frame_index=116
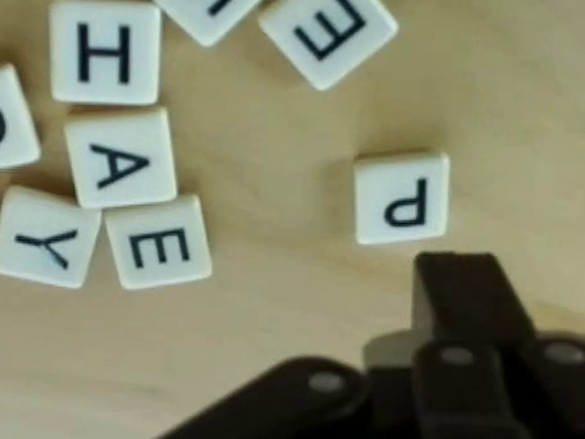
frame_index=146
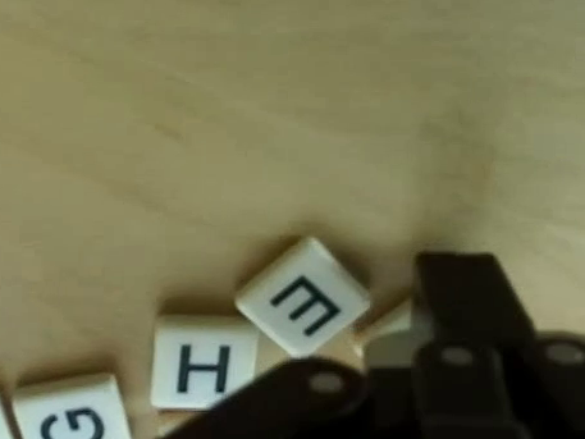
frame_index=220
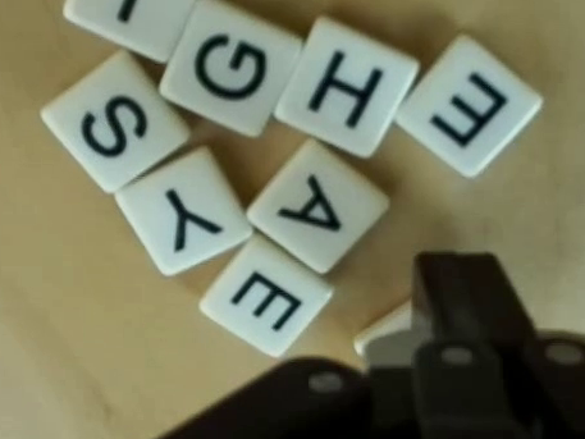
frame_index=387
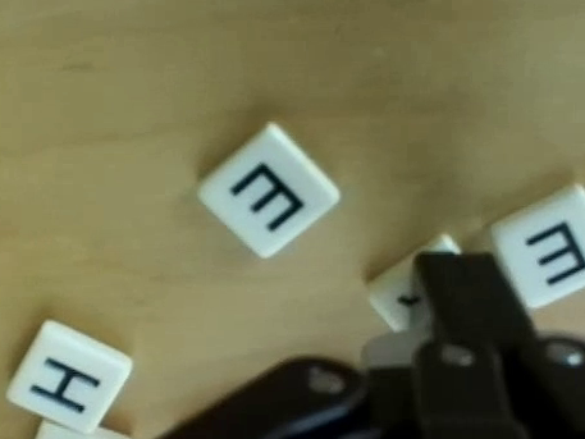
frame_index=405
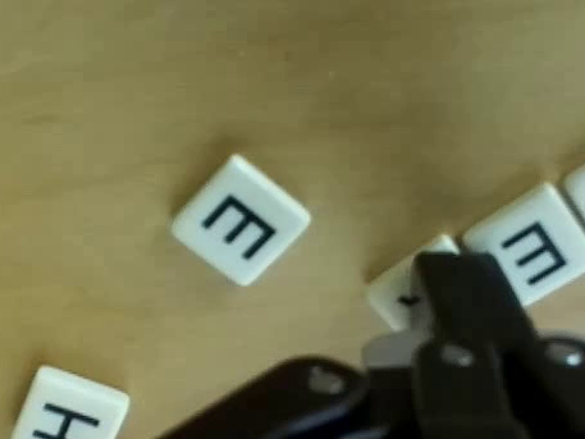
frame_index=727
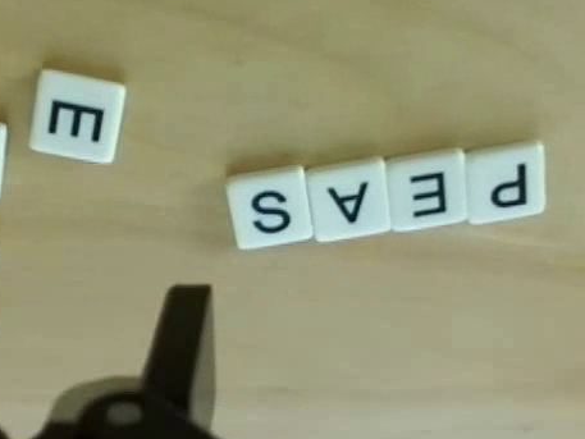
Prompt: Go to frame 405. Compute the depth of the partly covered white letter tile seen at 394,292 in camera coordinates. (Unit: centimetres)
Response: around 17.7 centimeters

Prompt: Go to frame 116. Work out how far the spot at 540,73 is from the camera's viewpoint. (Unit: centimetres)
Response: around 18.4 centimeters

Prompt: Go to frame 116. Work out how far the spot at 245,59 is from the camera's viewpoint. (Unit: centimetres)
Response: around 17.4 centimeters

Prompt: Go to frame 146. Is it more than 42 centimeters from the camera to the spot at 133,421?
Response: no

